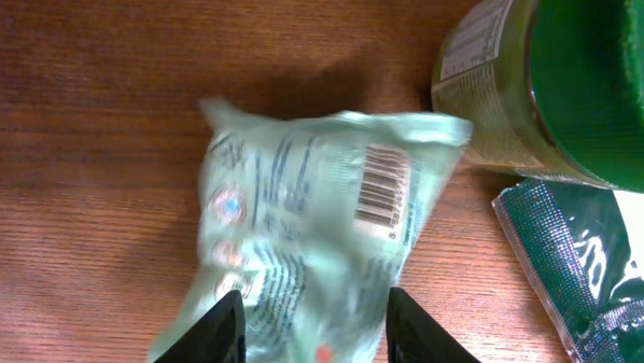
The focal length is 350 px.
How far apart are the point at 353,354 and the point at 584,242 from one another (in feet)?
0.347

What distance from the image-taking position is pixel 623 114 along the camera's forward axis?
62 millimetres

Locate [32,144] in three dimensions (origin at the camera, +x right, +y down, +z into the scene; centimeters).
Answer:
(-11.2, -1.4, 13.2)

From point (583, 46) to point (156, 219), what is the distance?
142 millimetres

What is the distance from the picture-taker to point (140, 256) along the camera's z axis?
0.140m

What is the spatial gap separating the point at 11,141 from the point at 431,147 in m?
0.154

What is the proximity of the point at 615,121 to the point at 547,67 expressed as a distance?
0.055ft

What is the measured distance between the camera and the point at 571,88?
0.226ft

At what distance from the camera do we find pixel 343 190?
9.5 centimetres

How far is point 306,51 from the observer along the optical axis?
0.137 metres

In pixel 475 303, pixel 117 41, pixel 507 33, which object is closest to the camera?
pixel 507 33

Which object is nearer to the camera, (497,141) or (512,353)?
(497,141)

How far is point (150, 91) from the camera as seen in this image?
0.134 metres

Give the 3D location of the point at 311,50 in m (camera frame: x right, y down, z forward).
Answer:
(-0.004, -0.051, 0.137)

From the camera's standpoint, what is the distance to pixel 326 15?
0.445ft

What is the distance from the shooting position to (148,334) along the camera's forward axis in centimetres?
14.3

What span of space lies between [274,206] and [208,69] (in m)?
0.068

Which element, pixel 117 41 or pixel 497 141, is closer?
pixel 497 141

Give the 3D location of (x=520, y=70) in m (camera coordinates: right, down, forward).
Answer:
(0.046, -0.026, 0.081)

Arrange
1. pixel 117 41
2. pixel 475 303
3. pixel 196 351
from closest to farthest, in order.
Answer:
pixel 196 351 → pixel 117 41 → pixel 475 303

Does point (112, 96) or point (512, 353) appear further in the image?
point (512, 353)

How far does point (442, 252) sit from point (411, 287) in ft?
0.064

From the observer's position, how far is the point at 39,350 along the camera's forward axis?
0.460 ft
